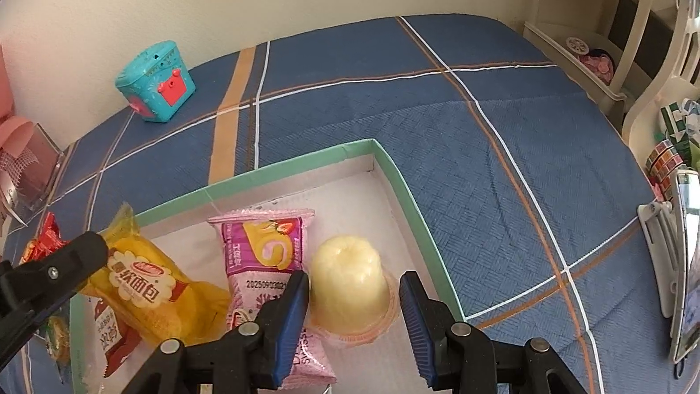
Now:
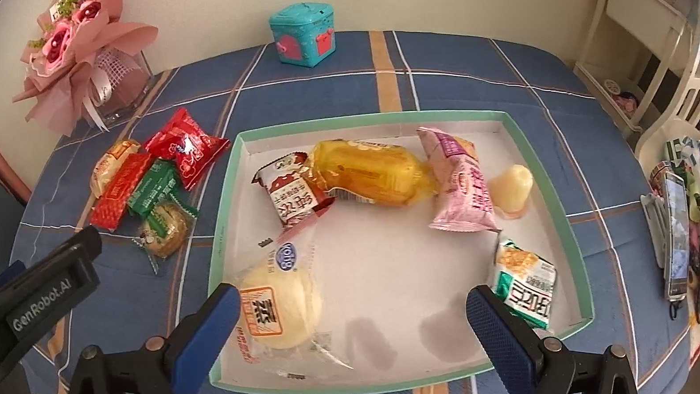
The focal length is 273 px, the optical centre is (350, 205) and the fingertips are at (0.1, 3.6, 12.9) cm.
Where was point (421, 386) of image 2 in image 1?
out of view
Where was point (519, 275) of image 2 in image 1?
out of view
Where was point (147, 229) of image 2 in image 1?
[48, 340]
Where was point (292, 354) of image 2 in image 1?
out of view
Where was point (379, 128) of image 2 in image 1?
[189, 214]
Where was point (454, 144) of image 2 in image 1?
[239, 250]
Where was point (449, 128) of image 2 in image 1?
[287, 188]
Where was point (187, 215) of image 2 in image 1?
[65, 331]
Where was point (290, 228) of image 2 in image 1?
[108, 363]
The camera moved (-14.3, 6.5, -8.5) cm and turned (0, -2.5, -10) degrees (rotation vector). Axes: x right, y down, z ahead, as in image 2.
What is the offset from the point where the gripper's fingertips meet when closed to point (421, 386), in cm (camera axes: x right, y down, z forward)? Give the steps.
Match in image 1: out of view, so can't triangulate
Depth ≈ 13.5 cm
Right of the camera ≈ 4.3 cm
Down from the camera ≈ 11.0 cm
From the fingertips = (right, down, depth) - fingertips = (4.3, 11.0, 13.5) - (0.1, 3.6, 12.9) = (4.2, 7.4, 0.6) cm
Between the fingers? no
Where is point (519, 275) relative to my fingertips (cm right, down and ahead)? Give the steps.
Match in image 1: out of view, so can't triangulate
Depth ≈ 16.7 cm
Right of the camera ≈ 12.3 cm
Down from the camera ≈ 5.1 cm
From the fingertips = (right, down, depth) - fingertips = (12.3, 5.1, 16.7) - (0.1, 3.6, 12.9) = (12.2, 1.5, 3.8) cm
Between the fingers? no
